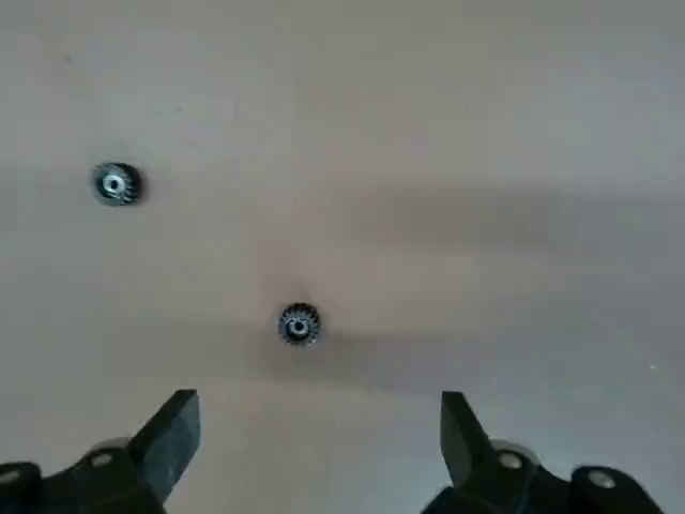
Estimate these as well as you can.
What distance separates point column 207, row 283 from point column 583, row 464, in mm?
Straight line: 239 mm.

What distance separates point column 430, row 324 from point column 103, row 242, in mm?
Straight line: 180 mm.

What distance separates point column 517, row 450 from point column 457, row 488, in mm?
Straight line: 26 mm.

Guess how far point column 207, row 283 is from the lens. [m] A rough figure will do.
About 0.22 m.

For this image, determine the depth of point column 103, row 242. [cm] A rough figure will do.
22 cm.

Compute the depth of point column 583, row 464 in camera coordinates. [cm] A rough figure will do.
It's 24 cm away.

